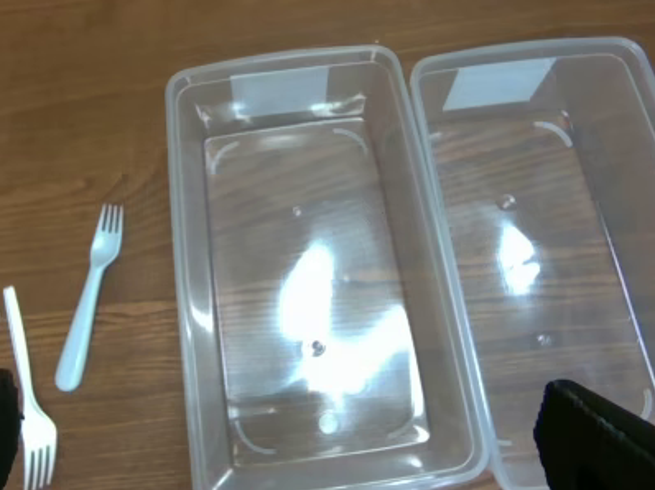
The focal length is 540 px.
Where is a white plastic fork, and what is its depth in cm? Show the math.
Location: (106, 245)
Opposite edges: (63, 390), (117, 205)
Size in the image = sqrt((117 - 63)**2 + (390 - 205)**2) = 193 px
True size ~ 16.3 cm
Distance from the camera = focal length * true size / size in the image = 540 * 16.3 / 193 = 45.6 cm
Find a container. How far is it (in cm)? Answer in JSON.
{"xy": [450, 250], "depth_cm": 36.9}
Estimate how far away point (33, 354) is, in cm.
45.0
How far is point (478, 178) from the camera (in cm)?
48.8
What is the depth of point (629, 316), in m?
0.44
